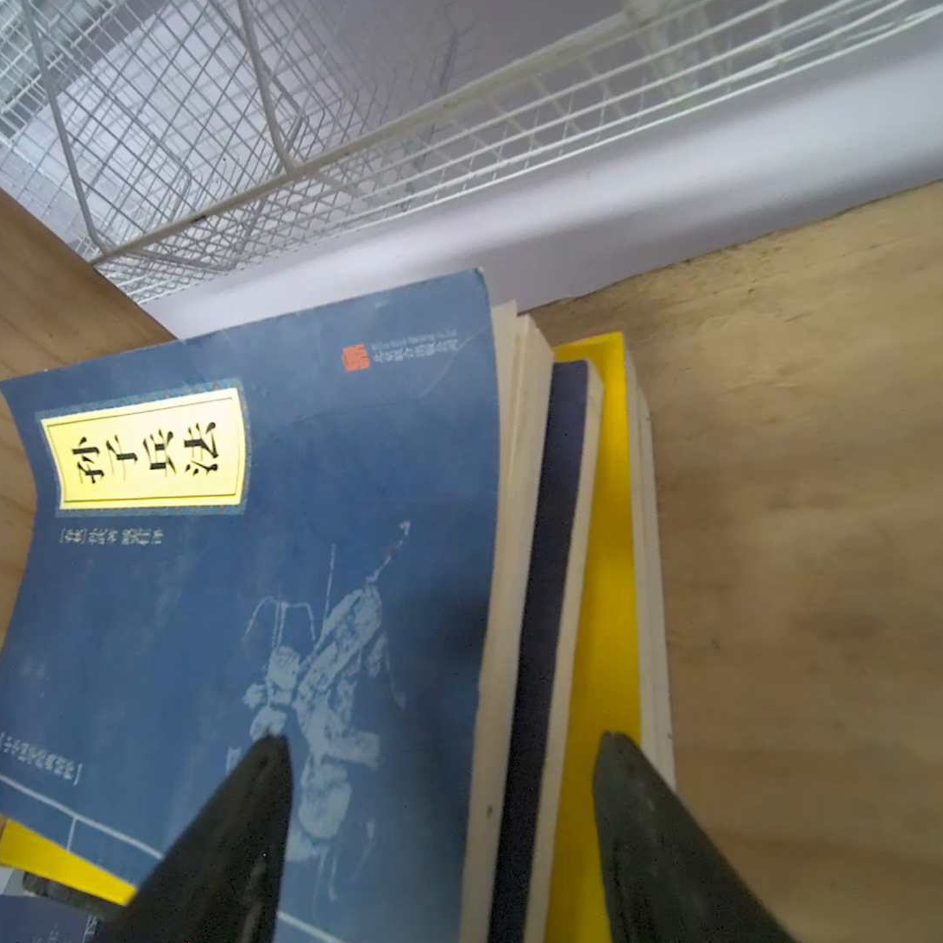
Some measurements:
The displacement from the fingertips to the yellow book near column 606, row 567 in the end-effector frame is 38mm to the right, 6mm up and 40mm forward.
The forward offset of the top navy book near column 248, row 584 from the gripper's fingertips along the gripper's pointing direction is 54mm.
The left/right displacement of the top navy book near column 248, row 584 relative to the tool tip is 47mm to the left.
